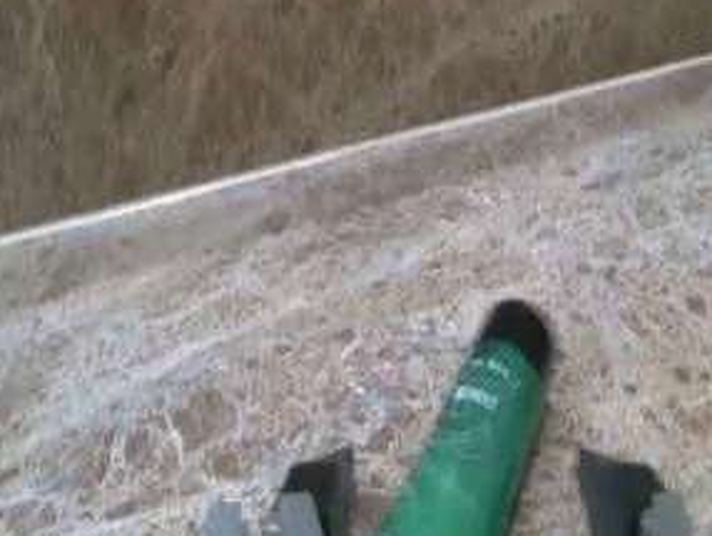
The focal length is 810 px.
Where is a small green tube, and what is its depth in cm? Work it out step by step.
Location: (446, 527)
Opposite edges: (433, 434), (521, 480)
Apparent size = sqrt((521 - 433)^2 + (480 - 434)^2) = 99 px
True size ≈ 2.5 cm
Depth = focal length * true size / apparent size = 810 * 2.5 / 99 = 20.5 cm
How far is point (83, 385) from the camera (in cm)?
26.9
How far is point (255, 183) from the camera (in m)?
0.369
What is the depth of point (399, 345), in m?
0.279
